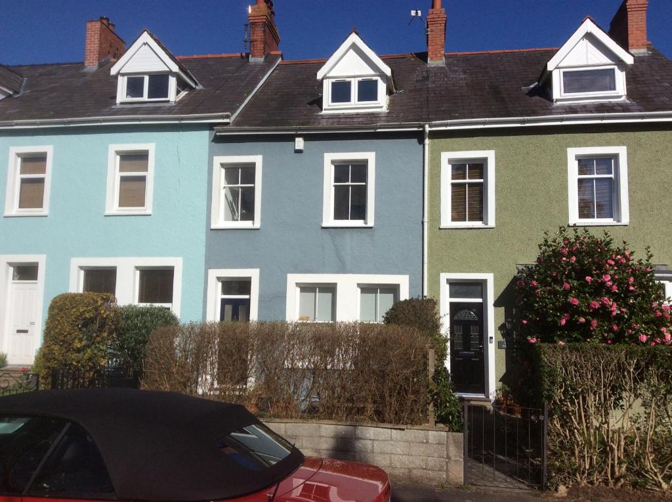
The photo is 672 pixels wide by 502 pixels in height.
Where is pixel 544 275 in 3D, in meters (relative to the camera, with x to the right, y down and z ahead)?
(3.94, 0.47, 10.32)

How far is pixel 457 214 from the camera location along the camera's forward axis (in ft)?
41.6

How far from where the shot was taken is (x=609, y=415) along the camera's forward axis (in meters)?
6.75

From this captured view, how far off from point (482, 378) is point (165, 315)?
23.5 feet

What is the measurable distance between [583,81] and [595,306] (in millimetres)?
6511

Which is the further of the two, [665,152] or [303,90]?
[303,90]

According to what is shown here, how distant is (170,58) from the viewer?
575 inches

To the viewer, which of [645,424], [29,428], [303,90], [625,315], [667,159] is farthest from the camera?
[303,90]

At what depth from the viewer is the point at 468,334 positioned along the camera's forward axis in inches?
481

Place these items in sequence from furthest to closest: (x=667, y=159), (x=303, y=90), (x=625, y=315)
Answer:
(x=303, y=90) > (x=667, y=159) > (x=625, y=315)

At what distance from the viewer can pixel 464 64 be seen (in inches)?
619

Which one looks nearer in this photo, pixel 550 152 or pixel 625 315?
pixel 625 315

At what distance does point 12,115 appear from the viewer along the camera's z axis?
1471cm

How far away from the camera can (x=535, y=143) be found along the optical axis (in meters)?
12.3

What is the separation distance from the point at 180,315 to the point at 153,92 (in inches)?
250

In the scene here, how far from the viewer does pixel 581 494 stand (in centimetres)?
654

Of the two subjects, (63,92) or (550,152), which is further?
(63,92)

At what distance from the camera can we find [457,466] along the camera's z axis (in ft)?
22.8

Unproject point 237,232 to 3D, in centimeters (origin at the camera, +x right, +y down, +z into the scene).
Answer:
(-235, -44, 1309)

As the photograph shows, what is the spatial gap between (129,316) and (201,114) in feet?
17.1

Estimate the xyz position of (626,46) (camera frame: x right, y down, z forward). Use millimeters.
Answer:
(8041, -5670, 15125)

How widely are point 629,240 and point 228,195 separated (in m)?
9.25

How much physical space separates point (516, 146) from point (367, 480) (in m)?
10.0
